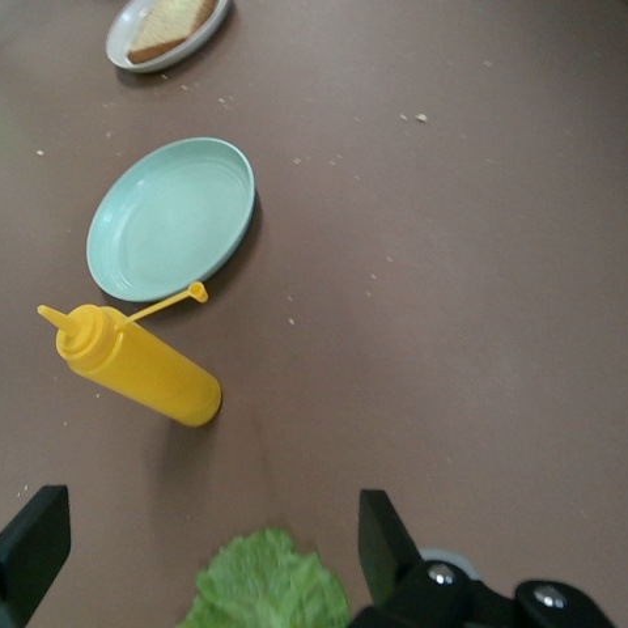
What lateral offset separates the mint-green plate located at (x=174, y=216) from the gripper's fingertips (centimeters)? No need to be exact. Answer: Roughly 7 centimeters left for the mint-green plate located at (x=174, y=216).
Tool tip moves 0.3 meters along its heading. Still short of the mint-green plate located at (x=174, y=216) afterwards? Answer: yes
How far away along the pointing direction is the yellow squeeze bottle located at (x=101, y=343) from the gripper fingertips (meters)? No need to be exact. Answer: 0.14 meters ahead.
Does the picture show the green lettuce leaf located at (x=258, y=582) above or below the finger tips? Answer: In the picture, the green lettuce leaf located at (x=258, y=582) is below the finger tips.
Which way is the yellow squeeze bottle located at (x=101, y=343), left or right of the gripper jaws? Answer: Easy: left.
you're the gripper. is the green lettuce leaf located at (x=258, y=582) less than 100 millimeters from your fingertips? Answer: no
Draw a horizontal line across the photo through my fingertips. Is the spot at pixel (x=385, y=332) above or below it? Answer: The spot at pixel (x=385, y=332) appears above the fingertips in the photo.
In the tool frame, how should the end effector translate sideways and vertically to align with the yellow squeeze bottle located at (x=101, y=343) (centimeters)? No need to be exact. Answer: To line the gripper up with the yellow squeeze bottle located at (x=101, y=343) in its own frame, it should move 8 centimeters left and 3 centimeters up.
